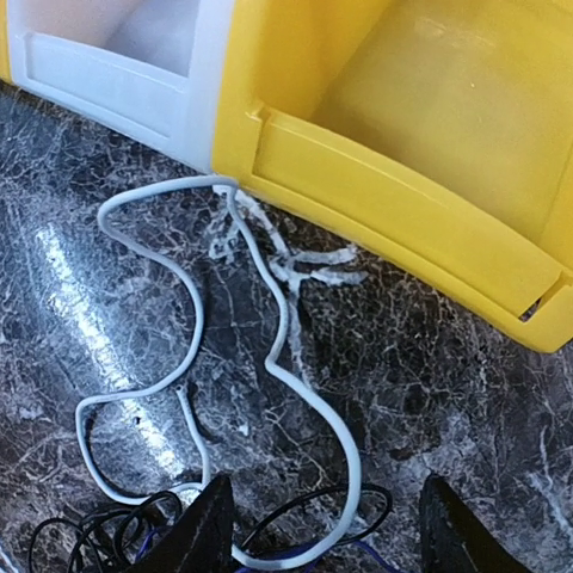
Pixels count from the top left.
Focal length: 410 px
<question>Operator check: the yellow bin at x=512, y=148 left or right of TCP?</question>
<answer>Right</answer>
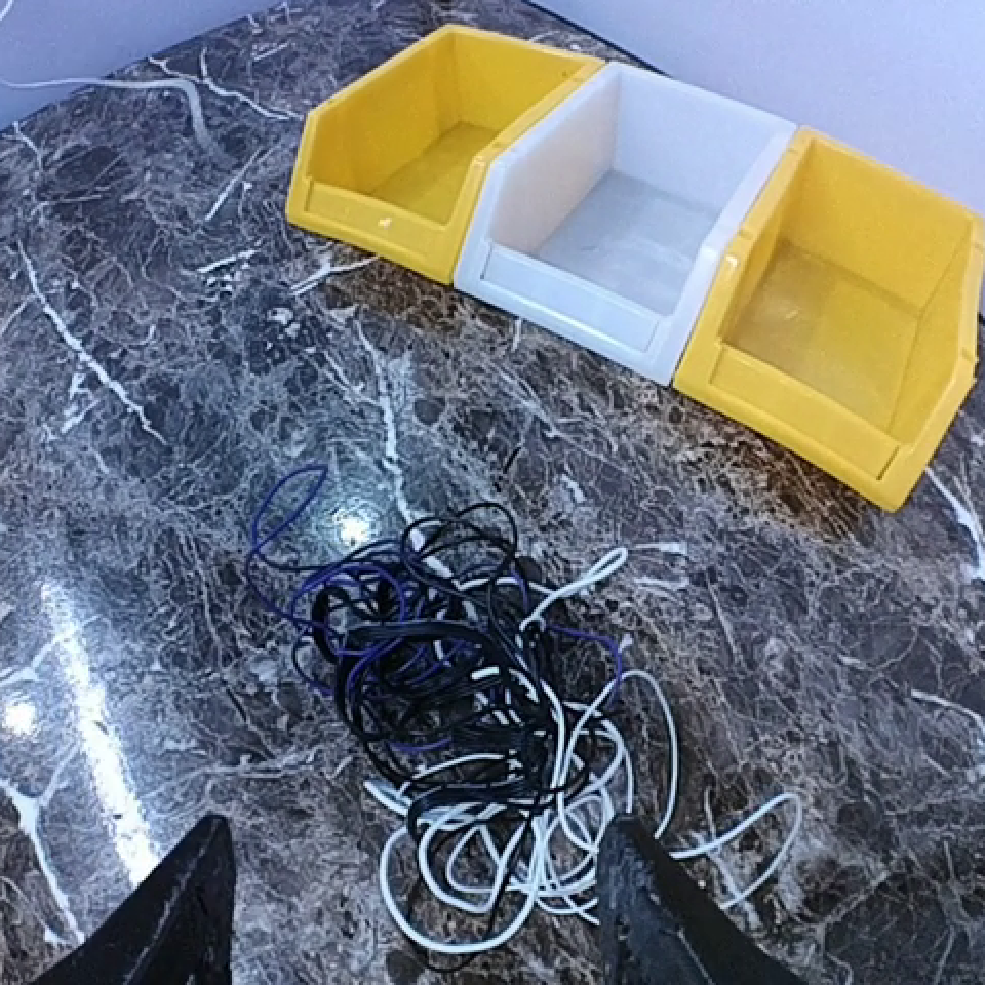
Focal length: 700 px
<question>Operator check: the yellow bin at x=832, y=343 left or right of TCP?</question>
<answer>Right</answer>
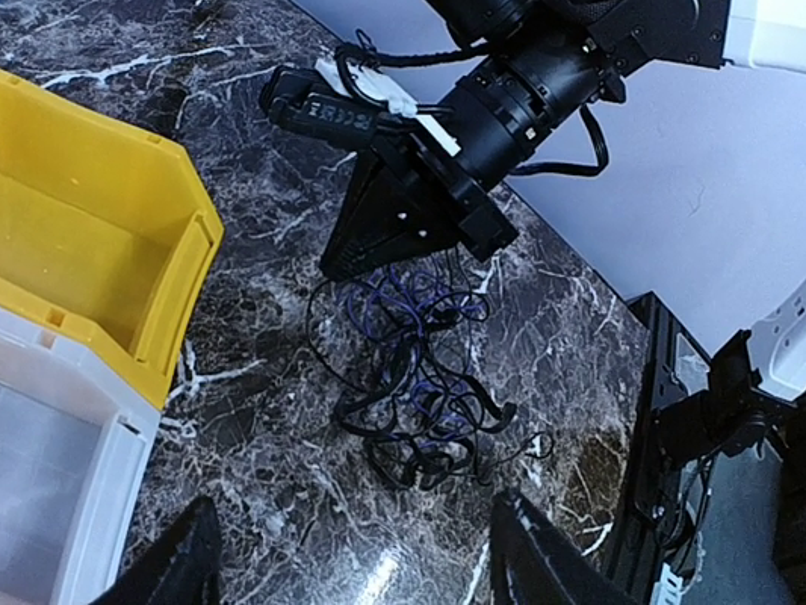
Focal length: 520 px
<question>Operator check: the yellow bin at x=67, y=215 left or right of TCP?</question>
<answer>Left</answer>
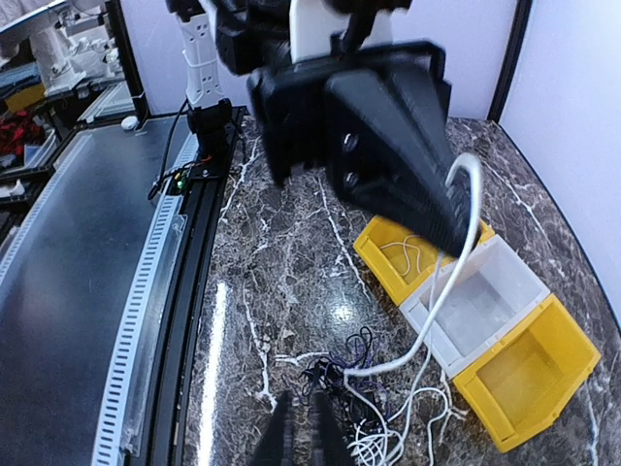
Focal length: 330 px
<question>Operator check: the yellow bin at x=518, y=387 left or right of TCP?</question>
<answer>Right</answer>
